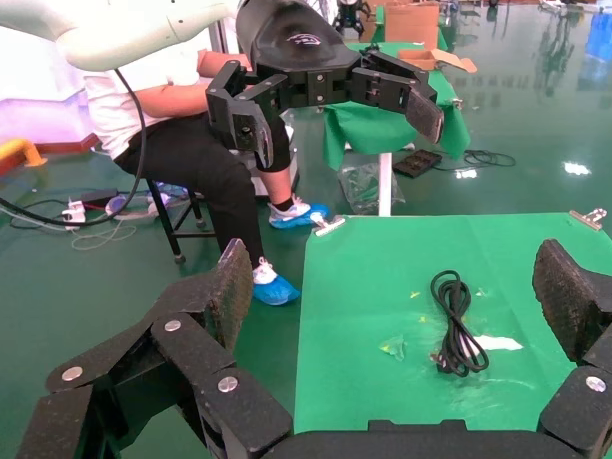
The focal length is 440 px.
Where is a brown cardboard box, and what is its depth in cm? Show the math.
Location: (411, 19)
Edge pixels: (385, 25), (437, 25)
Apparent size = 437 - 385 = 52 px
Physical size ≈ 35.8 cm
Depth = focal length · physical size / apparent size = 440 · 35.8 / 52 = 302.9 cm
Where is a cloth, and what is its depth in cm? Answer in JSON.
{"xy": [373, 263], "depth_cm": 84.1}
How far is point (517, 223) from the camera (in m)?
0.975
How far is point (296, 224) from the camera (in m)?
2.065
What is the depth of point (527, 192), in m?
2.382
